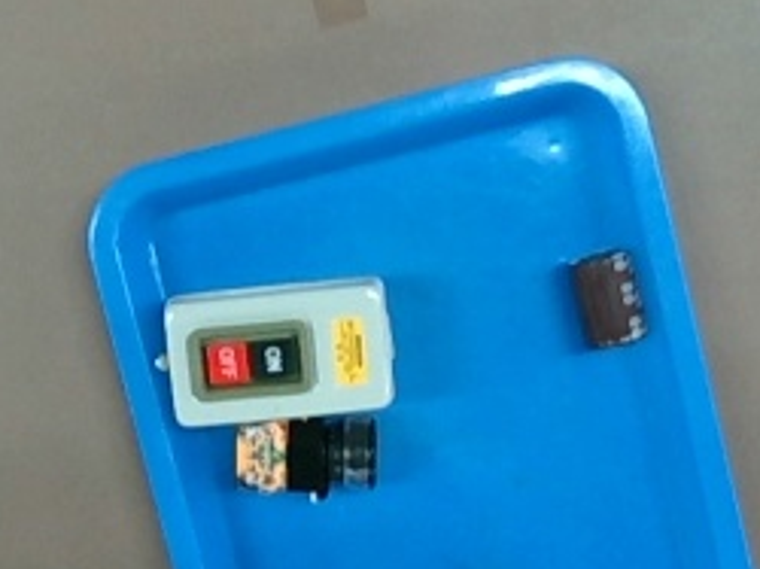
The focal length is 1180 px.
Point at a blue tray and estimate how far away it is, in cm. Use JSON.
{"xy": [545, 530], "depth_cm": 57.8}
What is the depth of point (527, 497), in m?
0.577
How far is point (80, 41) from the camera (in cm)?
56.3
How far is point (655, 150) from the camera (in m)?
0.536
